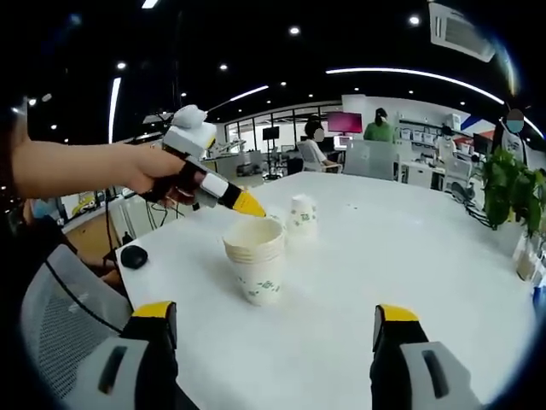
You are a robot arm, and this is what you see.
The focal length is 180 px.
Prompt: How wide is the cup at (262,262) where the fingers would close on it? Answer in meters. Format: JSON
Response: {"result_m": 0.062}

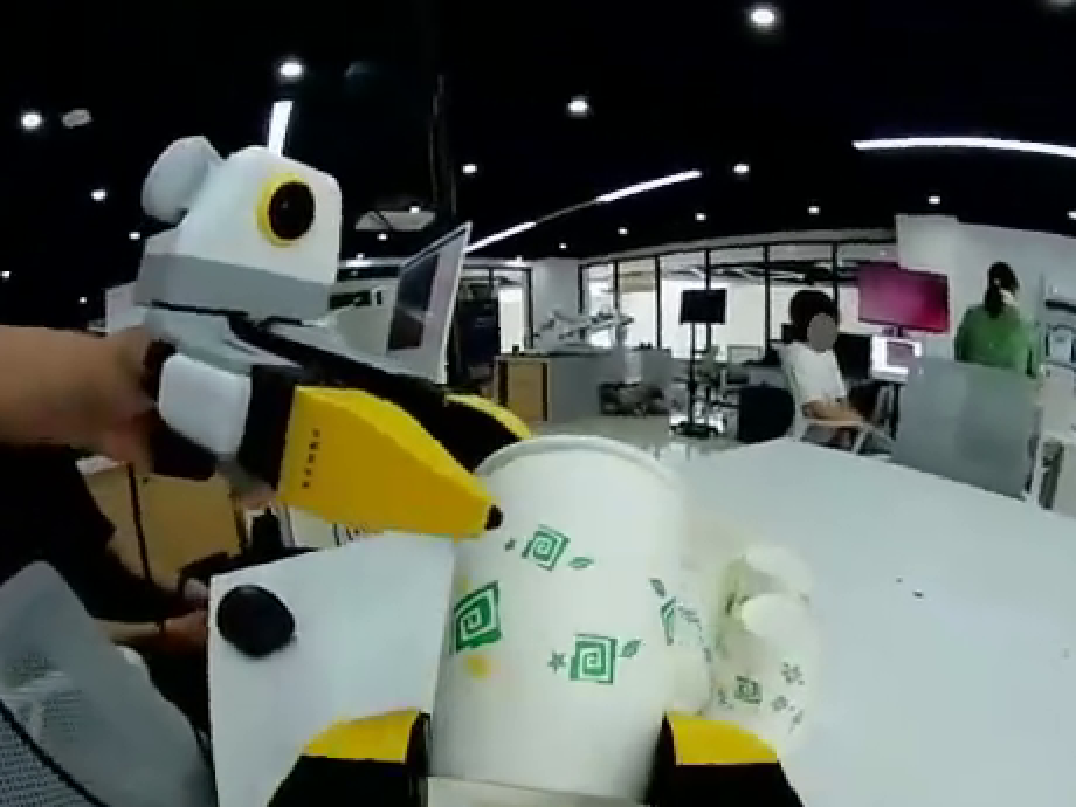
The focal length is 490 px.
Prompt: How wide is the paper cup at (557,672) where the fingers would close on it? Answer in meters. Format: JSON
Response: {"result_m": 0.047}

